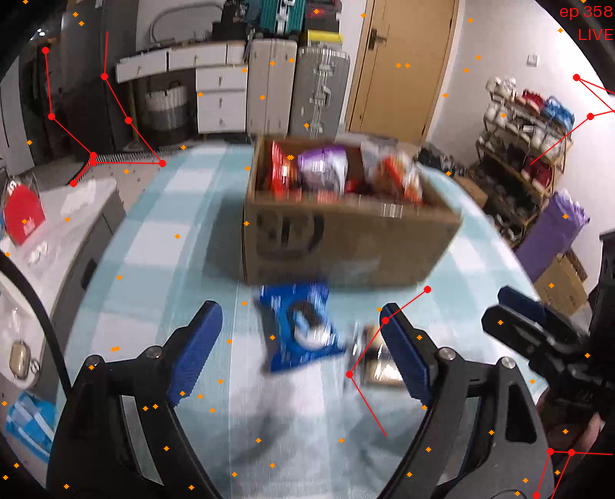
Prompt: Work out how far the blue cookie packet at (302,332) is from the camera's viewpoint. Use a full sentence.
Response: The range from the camera to the blue cookie packet at (302,332) is 213 mm.

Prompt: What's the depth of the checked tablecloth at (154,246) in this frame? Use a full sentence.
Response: Judging by eye, the checked tablecloth at (154,246) is 294 mm from the camera.

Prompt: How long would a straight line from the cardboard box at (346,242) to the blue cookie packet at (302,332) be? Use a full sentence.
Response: The estimated distance from the blue cookie packet at (302,332) to the cardboard box at (346,242) is 98 mm.

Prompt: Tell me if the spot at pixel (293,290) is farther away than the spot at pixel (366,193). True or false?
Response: False.

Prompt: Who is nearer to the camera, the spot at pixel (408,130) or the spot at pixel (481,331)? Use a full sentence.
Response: Of the spot at pixel (408,130) and the spot at pixel (481,331), the camera is closer to the spot at pixel (481,331).

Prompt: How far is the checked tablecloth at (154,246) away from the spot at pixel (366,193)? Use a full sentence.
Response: Measured point to point, the checked tablecloth at (154,246) and the spot at pixel (366,193) are 308 mm apart.

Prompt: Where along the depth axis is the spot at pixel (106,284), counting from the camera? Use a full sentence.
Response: In camera coordinates, the spot at pixel (106,284) has a depth of 234 mm.

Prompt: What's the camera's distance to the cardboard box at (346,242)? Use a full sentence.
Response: Along the camera's viewing axis, the cardboard box at (346,242) is 231 mm out.

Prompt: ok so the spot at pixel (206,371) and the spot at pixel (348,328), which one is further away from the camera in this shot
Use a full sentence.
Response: Checking the spot at pixel (206,371) against the spot at pixel (348,328), the farther from the camera turns out to be the spot at pixel (348,328).

